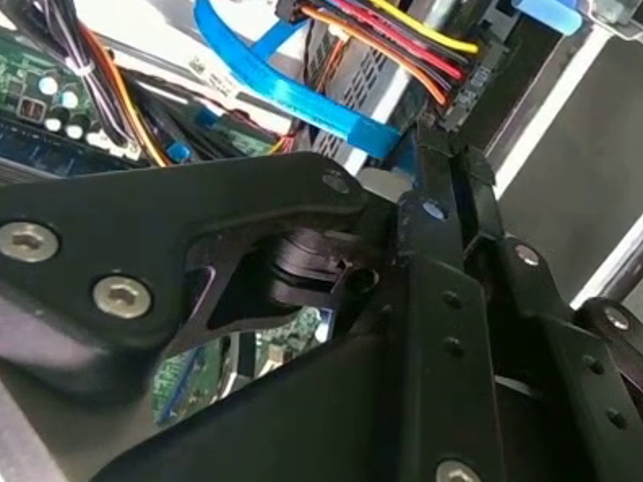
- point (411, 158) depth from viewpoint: 5.8 in
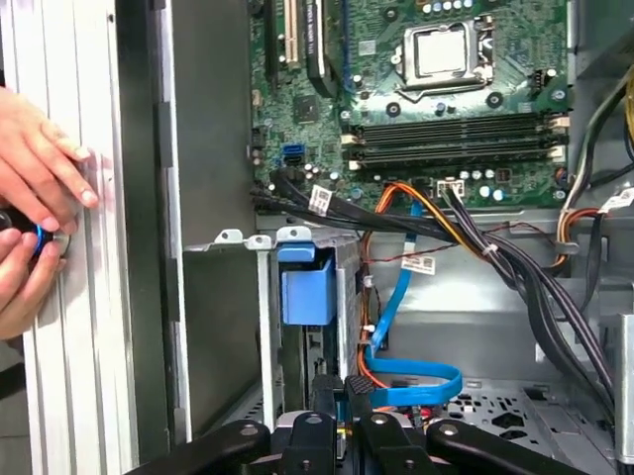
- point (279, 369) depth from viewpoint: 8.0 in
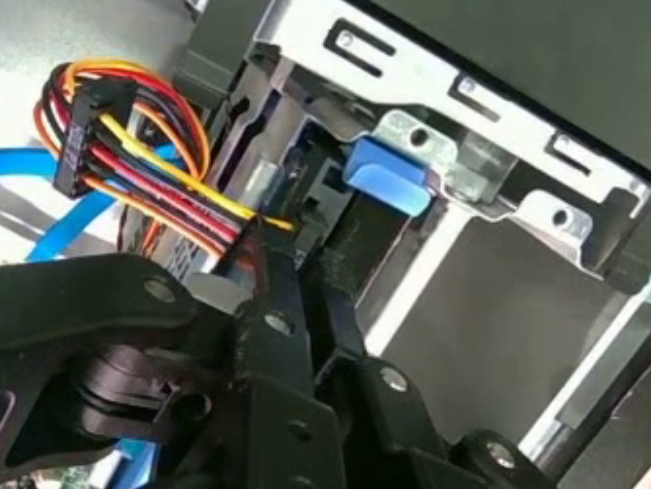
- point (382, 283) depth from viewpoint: 6.6 in
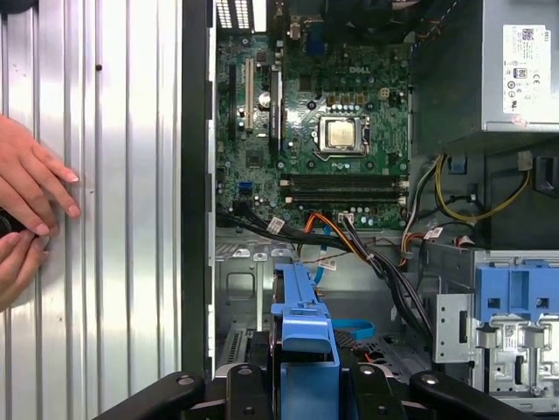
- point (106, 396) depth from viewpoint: 17.9 in
